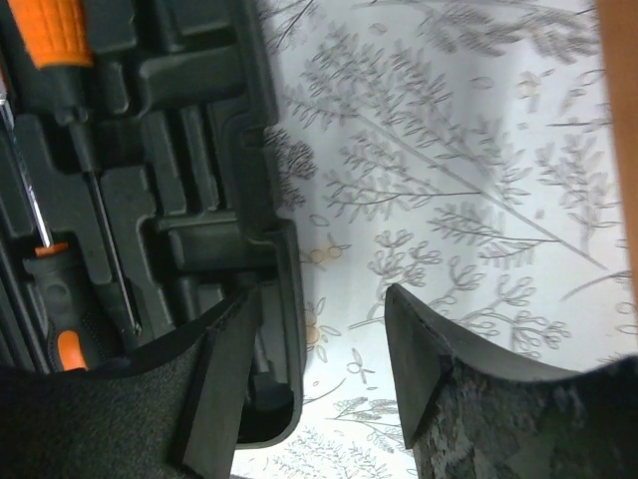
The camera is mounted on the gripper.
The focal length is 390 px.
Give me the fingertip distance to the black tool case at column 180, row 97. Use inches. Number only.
3.7

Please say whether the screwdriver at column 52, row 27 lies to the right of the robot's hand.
Nope.

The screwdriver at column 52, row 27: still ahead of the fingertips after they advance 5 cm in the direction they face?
Yep.

